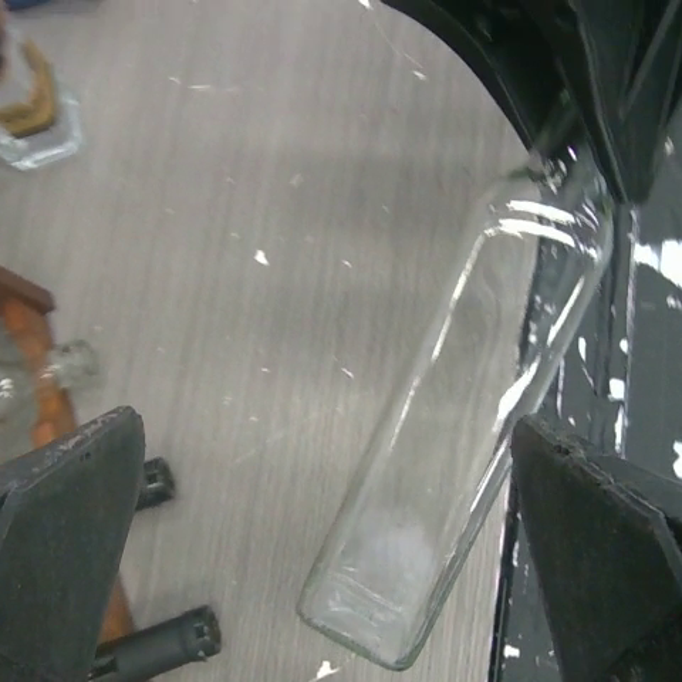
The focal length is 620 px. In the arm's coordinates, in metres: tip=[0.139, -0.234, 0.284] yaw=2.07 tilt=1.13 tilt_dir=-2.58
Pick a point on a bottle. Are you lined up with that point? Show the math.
Bottle: at (458, 428)
Spot straight below the gripper: (384, 473)
Error right in the picture ≈ 0.037 m
Error up in the picture ≈ 0.006 m
Picture right, in the arm's axes = (cos(yaw), sin(yaw)) = (cos(2.07), sin(2.07)) = (-0.479, 0.878)
Picture up, in the arm's axes = (-sin(yaw), cos(yaw)) = (-0.878, -0.479)
Move = error right * picture right + error up * picture up = 0.037 * (-0.479, 0.878) + 0.006 * (-0.878, -0.479) = (-0.023, 0.030) m
Goal = tip + move = (0.139, -0.234) + (-0.023, 0.030) = (0.116, -0.204) m
Length of the move = sqrt((-0.023)^2 + 0.030^2) = 0.038 m
Lined up (within 0.02 m)? 0.038 >= 0.02, so no
